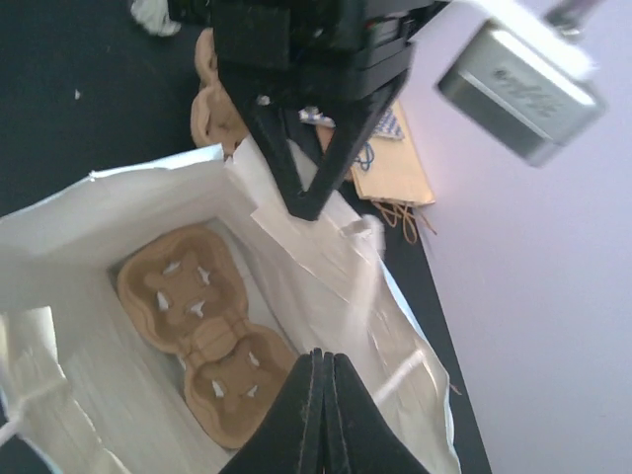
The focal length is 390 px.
So how far away from us is point [444, 244] in this picture in centimeters? Round it. Reply in plain English. -> Point [444, 244] sits about 77 cm away.
Depth estimate for point [502, 118], please. In centimeters, please. Round it. Reply in plain English. -> 11 cm from the camera.
Looking at this photo, is point [249, 414] farther from the camera than point [616, 278]? (yes/no) -> No
